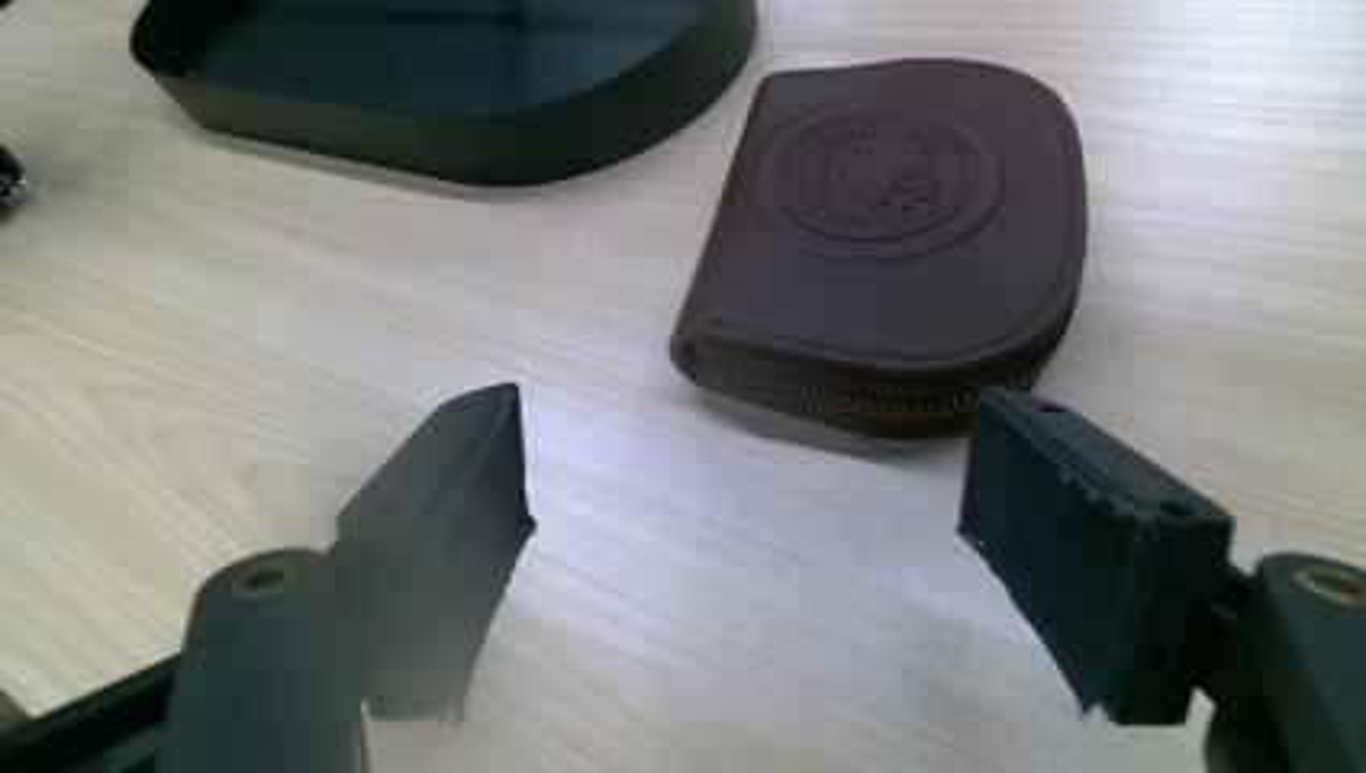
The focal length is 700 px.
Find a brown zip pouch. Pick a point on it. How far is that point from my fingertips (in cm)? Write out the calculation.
Where the fingertips would meet: at (737, 426), depth: about 11.2 cm
Brown zip pouch: at (881, 301), depth: about 14.9 cm
Ahead = object depth - fingertip depth = 14.9 - 11.2 = 3.7 cm
Right of the fingertips: about 3.3 cm
Down from the fingertips: about -2.4 cm
Total distance = sqrt(ahead^2 + right^2 + down^2) = sqrt(3.7^2 + 3.3^2 + (-2.4)^2) = 5.5 cm
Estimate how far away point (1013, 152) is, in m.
0.17
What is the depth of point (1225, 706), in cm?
6.6
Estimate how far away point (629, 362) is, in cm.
18.9
